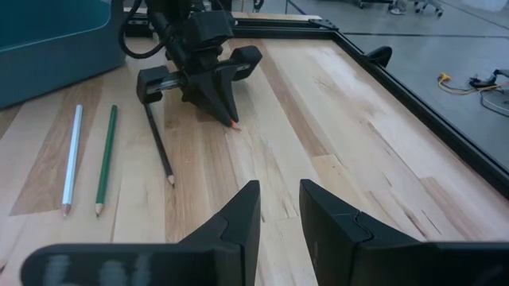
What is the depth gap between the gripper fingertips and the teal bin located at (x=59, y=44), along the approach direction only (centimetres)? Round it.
26 centimetres forward.
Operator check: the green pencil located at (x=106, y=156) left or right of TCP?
Left.
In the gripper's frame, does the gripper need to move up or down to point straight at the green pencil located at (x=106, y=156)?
In the tool frame, pointing straight at the green pencil located at (x=106, y=156) requires the gripper to move down.
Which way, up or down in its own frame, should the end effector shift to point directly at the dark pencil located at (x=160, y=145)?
To aim directly at the dark pencil located at (x=160, y=145), the end effector must shift, in its own frame, down.
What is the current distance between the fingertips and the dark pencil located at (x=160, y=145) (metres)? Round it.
It's 0.24 metres.
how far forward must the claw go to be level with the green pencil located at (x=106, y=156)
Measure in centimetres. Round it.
17 centimetres along the approach axis.
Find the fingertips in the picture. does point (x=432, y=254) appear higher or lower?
In the picture, point (x=432, y=254) appears lower than the fingertips.
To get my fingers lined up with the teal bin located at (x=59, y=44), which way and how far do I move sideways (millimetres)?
For the teal bin located at (x=59, y=44): 266 millimetres to the left.
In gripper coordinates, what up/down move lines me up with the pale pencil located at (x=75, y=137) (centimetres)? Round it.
In the tool frame, the vertical correction needed to align with the pale pencil located at (x=75, y=137) is 4 centimetres down.
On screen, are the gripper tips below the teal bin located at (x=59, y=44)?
Yes.
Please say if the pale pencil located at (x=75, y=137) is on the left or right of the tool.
Left.
